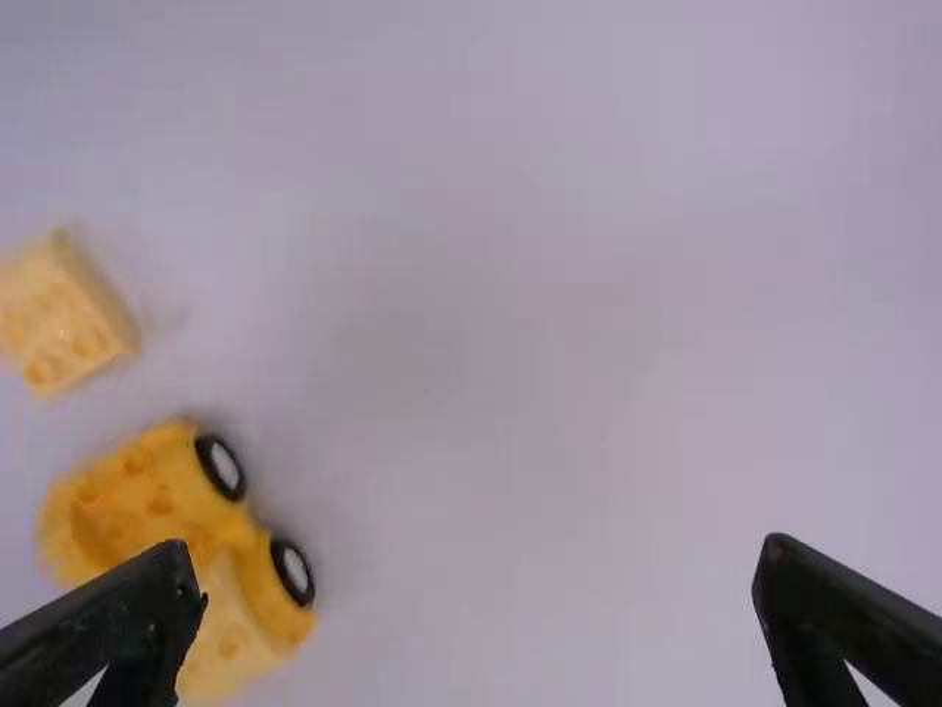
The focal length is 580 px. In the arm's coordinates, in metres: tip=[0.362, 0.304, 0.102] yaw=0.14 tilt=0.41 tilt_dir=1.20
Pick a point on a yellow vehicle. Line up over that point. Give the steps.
Yellow vehicle: at (171, 485)
Where the gripper would land: (405, 417)
Gap right in the image: about -0.080 m
Gap up in the image: about -0.015 m
Image right, in the arm's axes = (cos(yaw), sin(yaw)) = (cos(0.14), sin(0.14)) = (0.990, 0.140)
Image up, in the arm's axes = (-sin(yaw), cos(yaw)) = (-0.140, 0.990)
Move = gap right * image right + gap up * image up = -0.080 * (0.990, 0.140) + (-0.015) * (-0.140, 0.990) = (-0.077, -0.026) m
Goal = tip + move = (0.362, 0.304) + (-0.077, -0.026) = (0.285, 0.278) m
Distance to move = sqrt((-0.077)^2 + (-0.026)^2) = 0.081 m
Lined up before the move (within 0.02 m)? 0.081 >= 0.02, so no
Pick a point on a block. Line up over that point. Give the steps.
Block: at (66, 324)
Where the gripper would land: (405, 417)
Gap right in the image: about -0.109 m
Gap up in the image: about 0.039 m
Image right, in the arm's axes = (cos(yaw), sin(yaw)) = (cos(0.14), sin(0.14)) = (0.990, 0.140)
Image up, in the arm's axes = (-sin(yaw), cos(yaw)) = (-0.140, 0.990)
Move = gap right * image right + gap up * image up = -0.109 * (0.990, 0.140) + 0.039 * (-0.140, 0.990) = (-0.113, 0.023) m
Goal = tip + move = (0.362, 0.304) + (-0.113, 0.023) = (0.249, 0.327) m
Distance to move = sqrt((-0.113)^2 + 0.023^2) = 0.115 m
Lined up before the move (within 0.02 m)? 0.115 >= 0.02, so no
